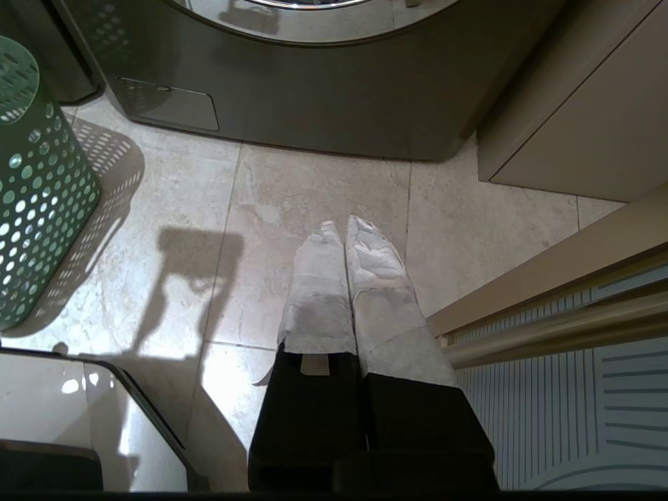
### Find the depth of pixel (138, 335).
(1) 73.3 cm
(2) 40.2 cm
(1) 73.3 cm

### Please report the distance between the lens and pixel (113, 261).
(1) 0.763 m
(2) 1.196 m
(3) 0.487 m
(1) 0.763 m

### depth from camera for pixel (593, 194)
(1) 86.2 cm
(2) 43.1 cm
(1) 86.2 cm

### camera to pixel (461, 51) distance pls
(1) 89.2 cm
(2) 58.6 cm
(2) 58.6 cm

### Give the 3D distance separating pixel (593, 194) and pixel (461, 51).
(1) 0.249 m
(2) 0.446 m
(2) 0.446 m

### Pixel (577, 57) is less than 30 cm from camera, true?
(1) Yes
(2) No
(2) No

